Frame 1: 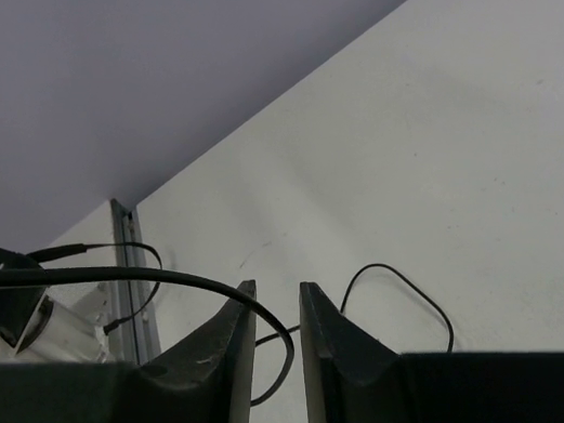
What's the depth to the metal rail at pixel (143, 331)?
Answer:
45.6 cm
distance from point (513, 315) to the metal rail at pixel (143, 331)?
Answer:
35.7 cm
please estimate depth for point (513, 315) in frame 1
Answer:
28.2 cm
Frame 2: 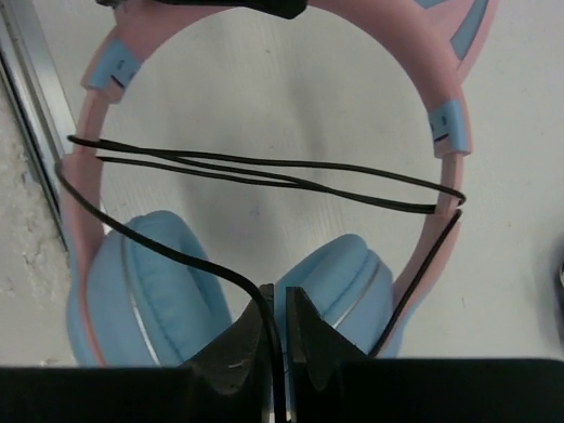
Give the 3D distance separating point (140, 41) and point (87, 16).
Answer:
18.0 cm
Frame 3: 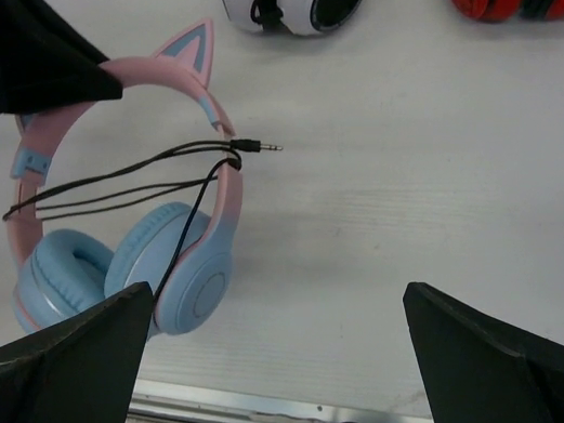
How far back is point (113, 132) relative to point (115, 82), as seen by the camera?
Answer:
15.4 cm
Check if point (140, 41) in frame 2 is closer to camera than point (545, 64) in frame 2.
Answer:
yes
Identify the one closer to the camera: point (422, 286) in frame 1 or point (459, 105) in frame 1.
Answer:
point (422, 286) in frame 1
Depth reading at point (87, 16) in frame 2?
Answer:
32.5 cm
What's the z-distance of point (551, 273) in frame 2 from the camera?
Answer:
39.3 cm
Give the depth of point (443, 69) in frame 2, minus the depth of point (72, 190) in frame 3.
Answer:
-28.8 cm
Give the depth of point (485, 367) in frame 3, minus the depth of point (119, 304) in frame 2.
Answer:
-6.9 cm
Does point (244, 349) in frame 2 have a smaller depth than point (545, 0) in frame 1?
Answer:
yes
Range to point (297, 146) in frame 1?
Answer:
53.8 cm
